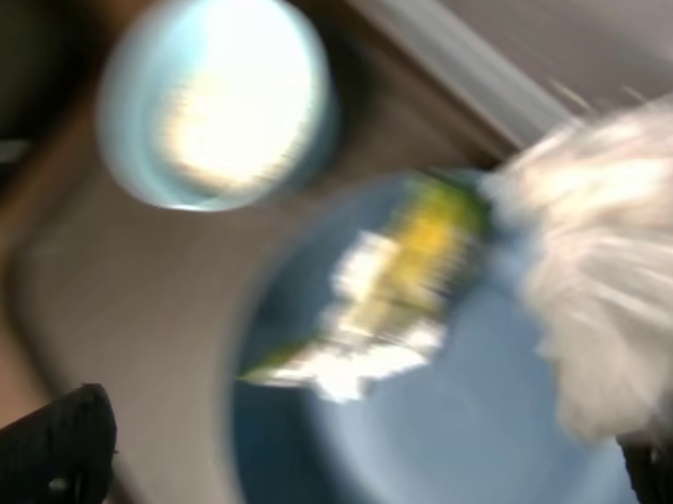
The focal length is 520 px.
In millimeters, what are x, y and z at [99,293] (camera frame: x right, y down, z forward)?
(-156, 27, 346)

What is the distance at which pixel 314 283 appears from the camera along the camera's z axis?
0.852ft

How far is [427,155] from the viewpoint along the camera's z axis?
268 mm

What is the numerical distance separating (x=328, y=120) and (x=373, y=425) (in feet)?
0.53

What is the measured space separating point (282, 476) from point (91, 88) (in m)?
0.30

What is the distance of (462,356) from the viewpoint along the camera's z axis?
25.0 cm

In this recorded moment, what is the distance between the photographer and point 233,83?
305mm

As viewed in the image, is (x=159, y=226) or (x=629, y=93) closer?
(x=629, y=93)

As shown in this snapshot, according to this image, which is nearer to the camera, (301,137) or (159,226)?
(301,137)

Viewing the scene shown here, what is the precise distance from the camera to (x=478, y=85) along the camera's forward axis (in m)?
0.26

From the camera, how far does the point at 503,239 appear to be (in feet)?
0.78

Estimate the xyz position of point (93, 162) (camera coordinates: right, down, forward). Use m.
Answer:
(-0.168, -0.062, 0.361)

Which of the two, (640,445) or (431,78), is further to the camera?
(431,78)

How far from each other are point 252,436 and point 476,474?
0.11 m

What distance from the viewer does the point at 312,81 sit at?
0.803 feet

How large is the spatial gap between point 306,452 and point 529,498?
0.11 metres

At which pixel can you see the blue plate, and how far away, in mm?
(457, 434), 248 mm

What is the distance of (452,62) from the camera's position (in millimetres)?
268

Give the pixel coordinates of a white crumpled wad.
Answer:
(664, 291)
